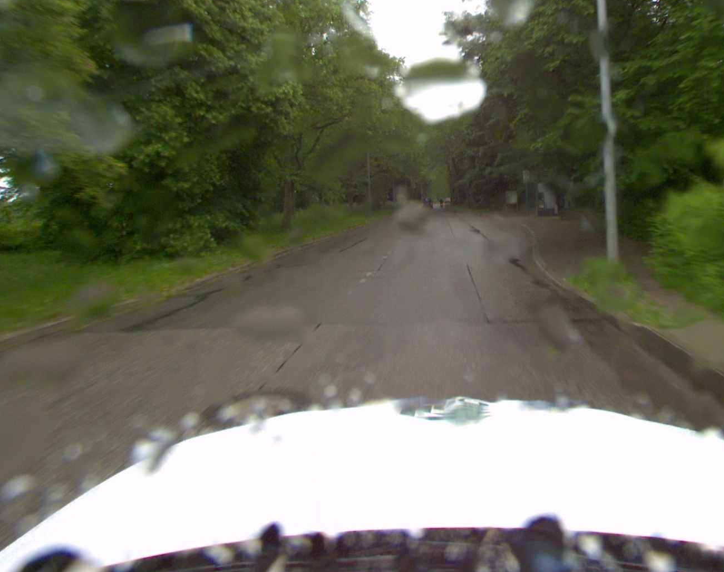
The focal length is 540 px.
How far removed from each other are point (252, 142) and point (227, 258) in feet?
15.6

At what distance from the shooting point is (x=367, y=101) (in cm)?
2508

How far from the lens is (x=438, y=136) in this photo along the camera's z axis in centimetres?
6955

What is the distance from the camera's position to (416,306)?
26.7ft

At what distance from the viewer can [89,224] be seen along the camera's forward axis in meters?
19.1

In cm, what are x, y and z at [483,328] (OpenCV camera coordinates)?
(148, 50, 651)

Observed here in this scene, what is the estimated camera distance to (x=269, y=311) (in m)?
8.49

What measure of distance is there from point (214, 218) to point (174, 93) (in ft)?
12.5

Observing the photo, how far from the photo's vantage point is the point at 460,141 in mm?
58448

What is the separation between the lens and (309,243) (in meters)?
20.9

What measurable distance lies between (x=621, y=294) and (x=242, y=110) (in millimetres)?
13107

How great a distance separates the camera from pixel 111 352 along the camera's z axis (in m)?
6.73

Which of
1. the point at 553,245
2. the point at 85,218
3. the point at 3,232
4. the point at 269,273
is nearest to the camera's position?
the point at 269,273

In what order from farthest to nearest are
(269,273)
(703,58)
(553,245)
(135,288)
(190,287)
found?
1. (553,245)
2. (269,273)
3. (190,287)
4. (135,288)
5. (703,58)

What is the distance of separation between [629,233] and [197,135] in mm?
13471

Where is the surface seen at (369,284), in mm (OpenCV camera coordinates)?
(194, -54, 10380)

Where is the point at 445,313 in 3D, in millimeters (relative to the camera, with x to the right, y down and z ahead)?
(1187, 355, 7574)

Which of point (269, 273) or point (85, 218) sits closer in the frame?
point (269, 273)

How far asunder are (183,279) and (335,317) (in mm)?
5458

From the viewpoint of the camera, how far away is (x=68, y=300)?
9250 mm

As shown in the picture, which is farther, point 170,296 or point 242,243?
point 242,243

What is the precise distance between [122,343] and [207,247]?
10.1m

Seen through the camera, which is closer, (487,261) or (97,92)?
(487,261)
